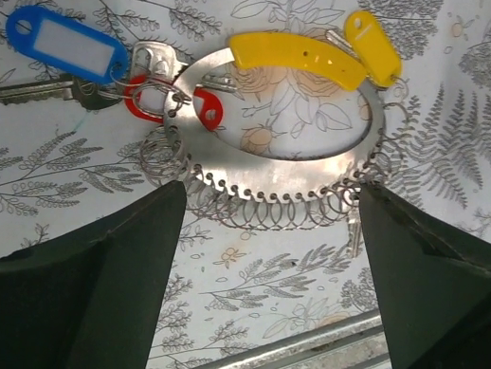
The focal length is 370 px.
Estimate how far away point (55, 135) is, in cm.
16.9
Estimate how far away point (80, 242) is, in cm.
8.4
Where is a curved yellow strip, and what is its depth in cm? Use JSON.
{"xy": [255, 48], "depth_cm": 18.6}
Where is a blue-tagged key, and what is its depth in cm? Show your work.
Pixel: (43, 34)
Endpoints: (57, 67), (76, 22)
Apparent size = sqrt((76 - 57)^2 + (67 - 22)^2) = 49 px
True size ≈ 2.2 cm
Depth = focal length * true size / apparent size = 370 * 2.2 / 49 = 16.6 cm
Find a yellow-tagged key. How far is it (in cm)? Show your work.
Pixel: (365, 34)
Endpoints: (352, 13), (394, 82)
Apparent size = sqrt((394 - 352)^2 + (82 - 13)^2) = 81 px
True size ≈ 4.8 cm
Depth = focal length * true size / apparent size = 370 * 4.8 / 81 = 21.9 cm
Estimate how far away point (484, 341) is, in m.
0.064
